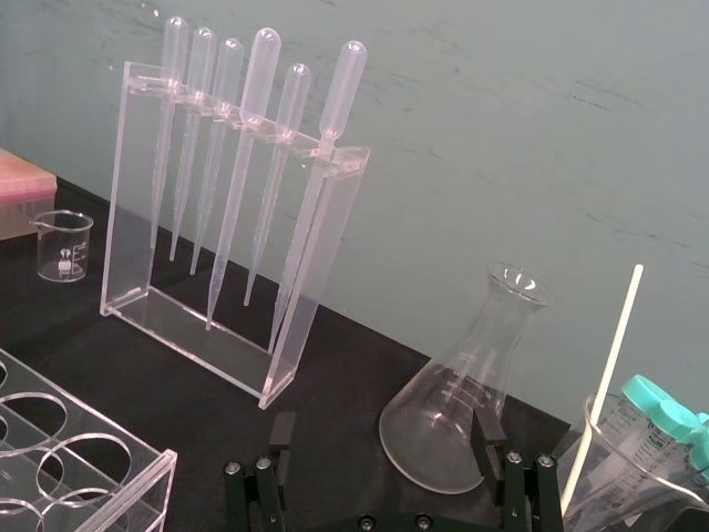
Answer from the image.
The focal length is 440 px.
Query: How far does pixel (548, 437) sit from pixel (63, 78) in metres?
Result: ~0.951 metres
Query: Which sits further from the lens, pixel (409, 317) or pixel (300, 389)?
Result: Pixel (409, 317) is the farther one.
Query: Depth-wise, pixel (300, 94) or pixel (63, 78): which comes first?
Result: Pixel (300, 94), it seems.
